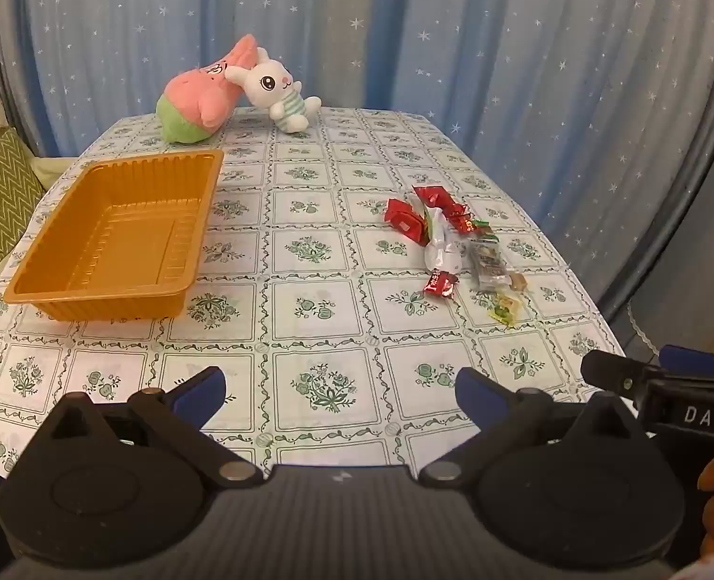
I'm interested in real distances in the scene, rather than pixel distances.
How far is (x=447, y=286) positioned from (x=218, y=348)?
0.792ft

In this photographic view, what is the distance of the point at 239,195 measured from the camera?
46.2cm

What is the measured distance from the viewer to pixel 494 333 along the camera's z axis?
0.352 metres

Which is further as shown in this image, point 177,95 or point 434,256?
point 177,95

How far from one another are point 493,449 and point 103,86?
51.62 inches

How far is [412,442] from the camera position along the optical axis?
0.261 meters

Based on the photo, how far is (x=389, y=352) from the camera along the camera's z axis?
32.0 cm

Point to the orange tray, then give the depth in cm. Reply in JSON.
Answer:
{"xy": [115, 235], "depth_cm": 37.6}

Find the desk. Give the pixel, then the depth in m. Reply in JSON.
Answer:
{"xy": [323, 315], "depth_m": 0.340}

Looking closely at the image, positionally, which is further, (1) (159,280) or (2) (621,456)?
(1) (159,280)

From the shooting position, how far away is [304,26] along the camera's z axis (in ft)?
2.363

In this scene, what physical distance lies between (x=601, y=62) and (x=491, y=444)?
44.78 inches

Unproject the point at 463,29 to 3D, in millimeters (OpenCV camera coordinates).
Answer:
(277, -655, 680)

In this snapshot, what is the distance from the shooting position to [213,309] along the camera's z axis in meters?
0.326

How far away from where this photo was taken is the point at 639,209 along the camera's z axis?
919 mm

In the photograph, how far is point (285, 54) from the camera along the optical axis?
76.9 centimetres

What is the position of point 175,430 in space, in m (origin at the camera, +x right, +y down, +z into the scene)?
(-0.043, 0.034, 0.072)

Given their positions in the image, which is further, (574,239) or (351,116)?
(574,239)

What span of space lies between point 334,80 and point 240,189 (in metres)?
0.487
